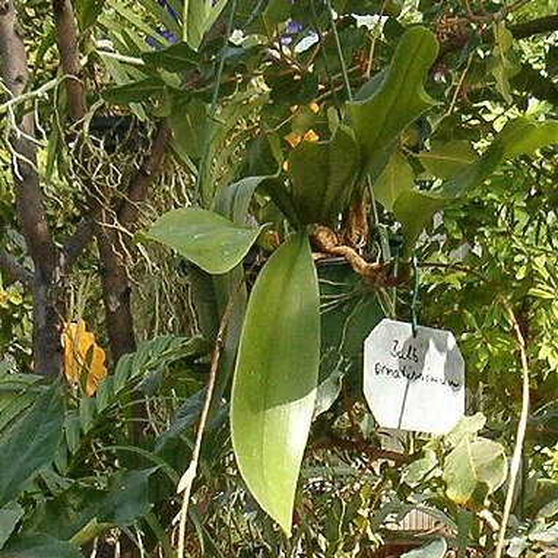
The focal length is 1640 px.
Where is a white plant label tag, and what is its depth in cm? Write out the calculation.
Location: (414, 377)
Edges: (379, 323), (447, 431)
Span in the image = √((447 − 379)² + (431 − 323)²) = 128 px
Actual span ≈ 7.0 cm
Distance = focal length × actual span / span in the image = 1640 × 7.0 / 128 = 89.7 cm
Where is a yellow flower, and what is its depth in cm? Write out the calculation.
Location: (82, 357)
Edges: (72, 322), (92, 393)
Span in the image = √((92 − 72)² + (393 − 322)²) = 74 px
Actual span ≈ 6.5 cm
Distance = focal length × actual span / span in the image = 1640 × 6.5 / 74 = 144.1 cm
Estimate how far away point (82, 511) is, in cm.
103.5
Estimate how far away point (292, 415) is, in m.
0.788
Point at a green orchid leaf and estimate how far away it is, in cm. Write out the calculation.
Location: (278, 377)
Edges: (266, 511), (292, 237)
Span in the image = √((292 − 266)² + (511 − 237)²) = 275 px
Actual span ≈ 13.3 cm
Distance = focal length × actual span / span in the image = 1640 × 13.3 / 275 = 79.3 cm
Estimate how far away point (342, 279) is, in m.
0.958
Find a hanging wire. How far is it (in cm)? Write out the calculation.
Location: (415, 292)
Edges: (414, 336), (415, 251)
Span in the image = √((415 − 414)² + (336 − 251)²) = 85 px
Actual span ≈ 4.7 cm
Distance = focal length × actual span / span in the image = 1640 × 4.7 / 85 = 90.7 cm
